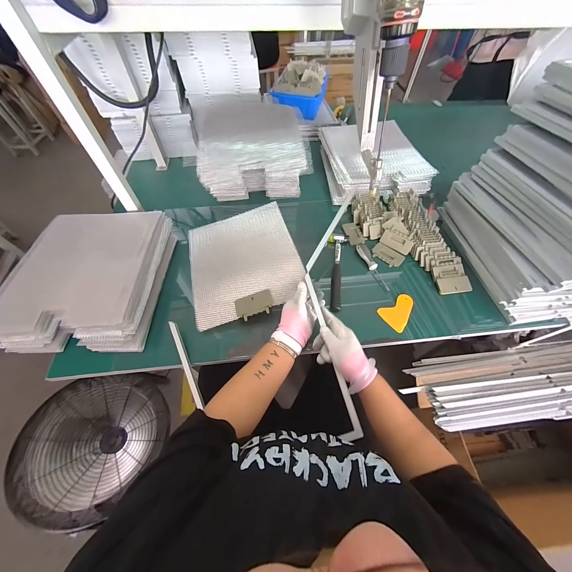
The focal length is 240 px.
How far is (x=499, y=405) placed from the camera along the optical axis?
63.8 cm

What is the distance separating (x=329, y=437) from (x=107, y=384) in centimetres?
86.9

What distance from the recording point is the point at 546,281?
1.558 ft

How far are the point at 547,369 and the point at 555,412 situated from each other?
113 mm

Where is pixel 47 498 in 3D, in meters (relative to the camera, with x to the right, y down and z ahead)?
(-0.666, 0.592, 0.670)

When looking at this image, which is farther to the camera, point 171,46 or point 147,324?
point 171,46

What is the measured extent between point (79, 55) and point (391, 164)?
3.069 ft

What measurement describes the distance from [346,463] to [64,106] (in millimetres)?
760

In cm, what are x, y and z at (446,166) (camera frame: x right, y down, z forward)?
(87.3, -65.4, 130.9)

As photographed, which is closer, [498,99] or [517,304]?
[517,304]

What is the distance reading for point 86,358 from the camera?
0.526 metres

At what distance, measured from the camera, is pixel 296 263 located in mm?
584

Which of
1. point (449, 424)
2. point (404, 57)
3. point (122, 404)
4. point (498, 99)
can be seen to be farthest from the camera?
point (498, 99)

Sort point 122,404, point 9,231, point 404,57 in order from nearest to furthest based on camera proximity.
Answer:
point 404,57, point 122,404, point 9,231

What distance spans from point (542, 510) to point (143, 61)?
1.819 metres

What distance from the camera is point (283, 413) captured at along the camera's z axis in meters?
0.664

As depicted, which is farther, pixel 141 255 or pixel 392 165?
pixel 392 165

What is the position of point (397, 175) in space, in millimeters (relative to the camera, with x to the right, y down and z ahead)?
(340, -338, 733)

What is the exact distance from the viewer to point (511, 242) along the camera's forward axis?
53.3 centimetres

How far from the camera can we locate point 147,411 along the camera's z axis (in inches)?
36.62

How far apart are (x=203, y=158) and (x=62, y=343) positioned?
54.1cm

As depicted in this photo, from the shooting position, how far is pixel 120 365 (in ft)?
1.716

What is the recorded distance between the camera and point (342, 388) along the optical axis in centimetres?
45.6
